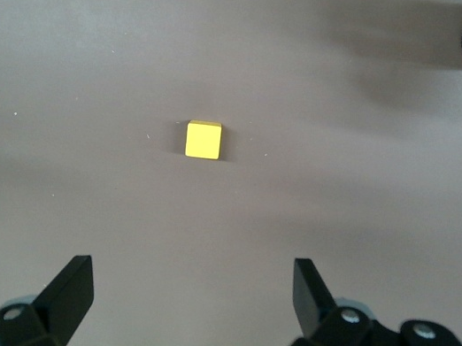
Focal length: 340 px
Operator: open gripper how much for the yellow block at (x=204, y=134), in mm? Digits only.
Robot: 48
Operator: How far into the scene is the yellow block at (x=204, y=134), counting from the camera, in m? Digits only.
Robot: 0.508
